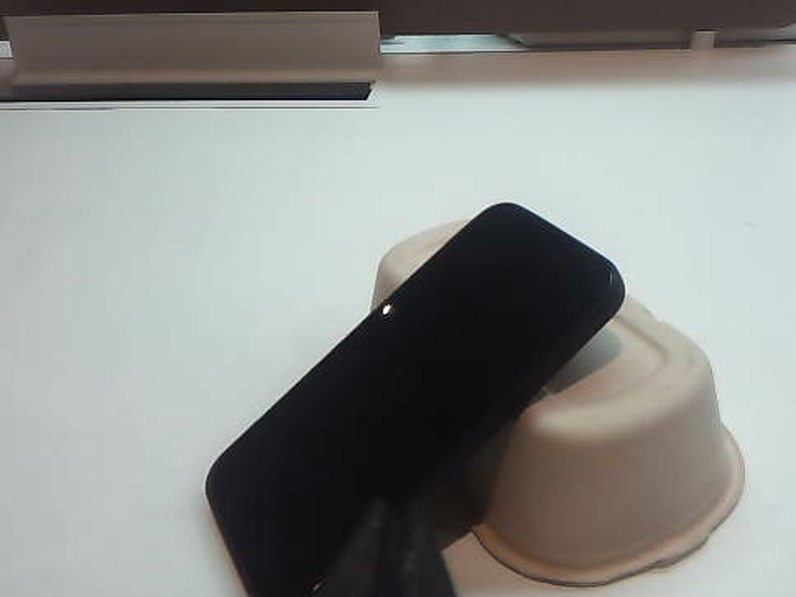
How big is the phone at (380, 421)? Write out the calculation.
Actual span ~ 15.8 cm
Edge pixels: (234, 558), (576, 240)
Span in the image = sqrt((576 - 234)**2 + (558 - 240)**2) = 467 px
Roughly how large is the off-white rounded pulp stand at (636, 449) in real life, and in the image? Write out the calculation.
Actual span ~ 9.7 cm
Edge pixels: (521, 571), (711, 371)
Span in the image = sqrt((711 - 521)**2 + (571 - 371)**2) = 276 px
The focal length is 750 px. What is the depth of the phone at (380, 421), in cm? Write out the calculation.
Distance from the camera = focal length * actual span / span in the image = 750 * 15.8 / 467 = 25.4 cm
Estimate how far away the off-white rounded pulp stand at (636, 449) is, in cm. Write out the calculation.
Distance from the camera = focal length * actual span / span in the image = 750 * 9.7 / 276 = 26.4 cm
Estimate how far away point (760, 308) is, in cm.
38.8
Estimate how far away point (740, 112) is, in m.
0.625
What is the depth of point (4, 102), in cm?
69.4
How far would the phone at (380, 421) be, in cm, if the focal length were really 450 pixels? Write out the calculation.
Distance from the camera = focal length * actual span / span in the image = 450 * 15.8 / 467 = 15.2 cm
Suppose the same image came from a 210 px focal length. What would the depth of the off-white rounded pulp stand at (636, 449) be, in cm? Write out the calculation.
Distance from the camera = focal length * actual span / span in the image = 210 * 9.7 / 276 = 7.4 cm
